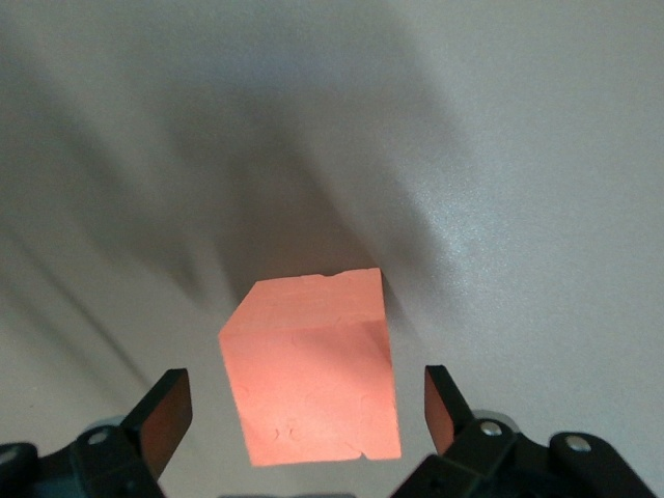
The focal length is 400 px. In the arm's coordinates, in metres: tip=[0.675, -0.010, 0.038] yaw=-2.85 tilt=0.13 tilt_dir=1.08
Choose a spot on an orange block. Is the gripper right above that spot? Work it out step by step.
Orange block: pixel (305, 341)
Spot straight below the gripper: (308, 396)
Error right in the image: about 0.002 m
Error up in the image: about 0.030 m
Image right, in the arm's axes = (cos(yaw), sin(yaw)) = (cos(-2.85), sin(-2.85)) = (-0.958, -0.287)
Image up, in the arm's axes = (-sin(yaw), cos(yaw)) = (0.287, -0.958)
Move = error right * image right + error up * image up = 0.002 * (-0.958, -0.287) + 0.030 * (0.287, -0.958) = (0.007, -0.029) m
New position = tip + move = (0.675, -0.010) + (0.007, -0.029) = (0.682, -0.039) m
Length of the move = sqrt(0.007^2 + (-0.029)^2) = 0.030 m
Lined up (within 0.02 m)? 0.030 >= 0.02, so no
